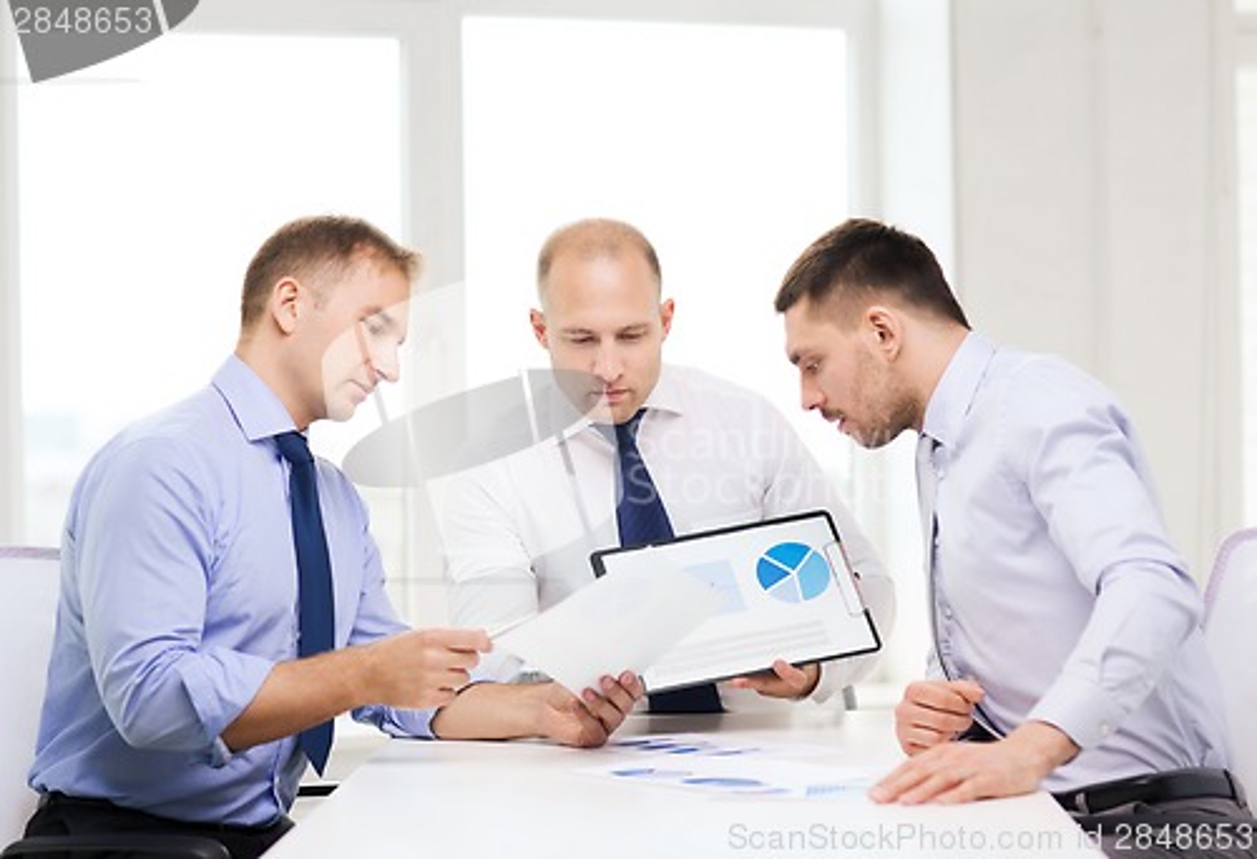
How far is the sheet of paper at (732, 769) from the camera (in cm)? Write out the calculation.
Edge pixels: (615, 750), (872, 775)
Real span ≈ 31.6 cm
Apparent span = √((872 - 615)² + (775 - 750)²) = 258 px
Focal length ≈ 1610 px
Distance from the camera = focal length · real span / apparent span = 1610 · 31.6 / 258 = 197.2 cm
